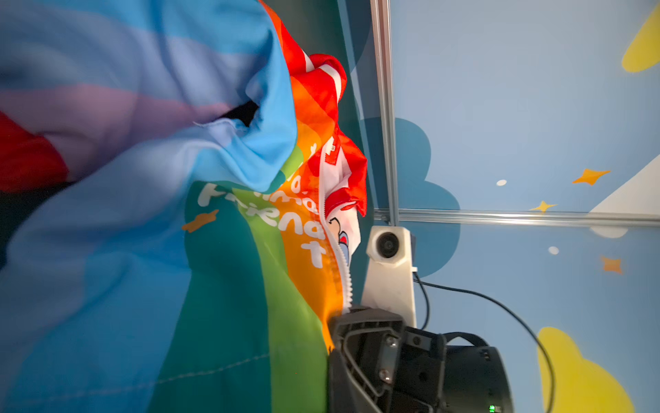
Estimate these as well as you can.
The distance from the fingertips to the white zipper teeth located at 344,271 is 6.4 centimeters.
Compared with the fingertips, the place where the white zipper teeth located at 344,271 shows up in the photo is higher.
